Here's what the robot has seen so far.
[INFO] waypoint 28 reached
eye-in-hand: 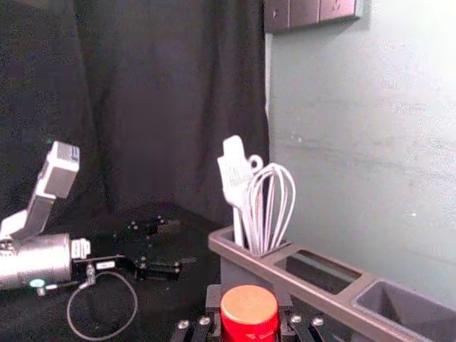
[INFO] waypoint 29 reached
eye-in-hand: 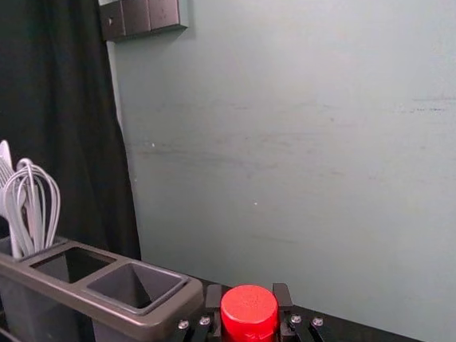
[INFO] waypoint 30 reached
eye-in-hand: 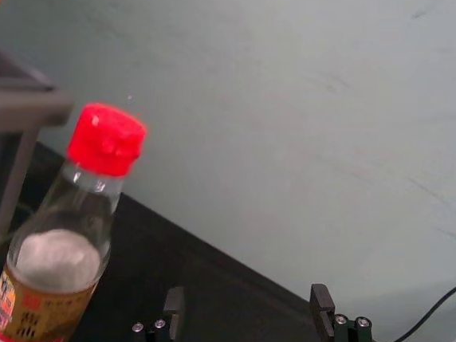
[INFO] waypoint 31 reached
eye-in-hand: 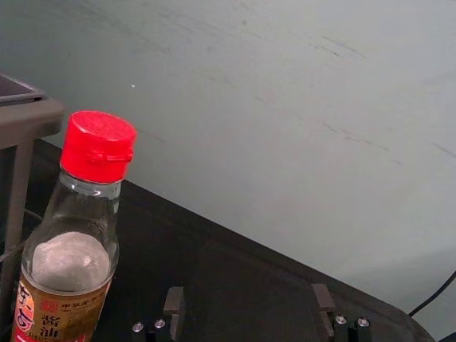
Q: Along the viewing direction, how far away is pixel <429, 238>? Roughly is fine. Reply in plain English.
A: The camera is 69 cm from pixel <429, 238>.
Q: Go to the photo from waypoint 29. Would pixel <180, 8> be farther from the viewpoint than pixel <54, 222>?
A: Yep
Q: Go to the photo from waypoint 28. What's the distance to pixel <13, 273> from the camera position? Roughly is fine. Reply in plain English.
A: Maybe 33 cm.
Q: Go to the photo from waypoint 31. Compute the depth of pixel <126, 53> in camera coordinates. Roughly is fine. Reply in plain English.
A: Maybe 67 cm.
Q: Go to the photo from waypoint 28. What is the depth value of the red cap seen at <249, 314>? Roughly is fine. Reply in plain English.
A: Estimated at 13 cm.
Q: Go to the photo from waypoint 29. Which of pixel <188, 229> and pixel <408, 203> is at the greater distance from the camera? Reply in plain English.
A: Farther: pixel <188, 229>
